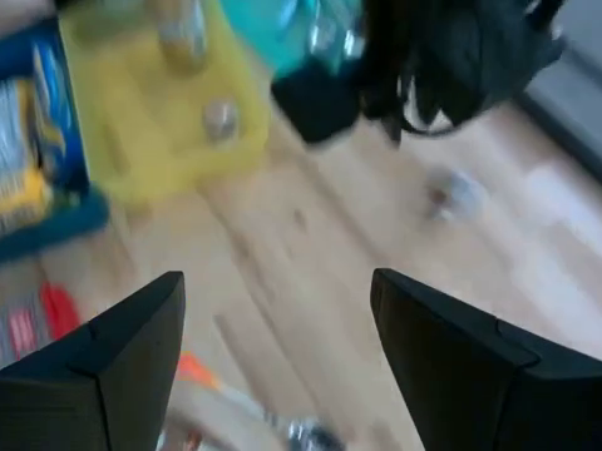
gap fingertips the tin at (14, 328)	35 centimeters
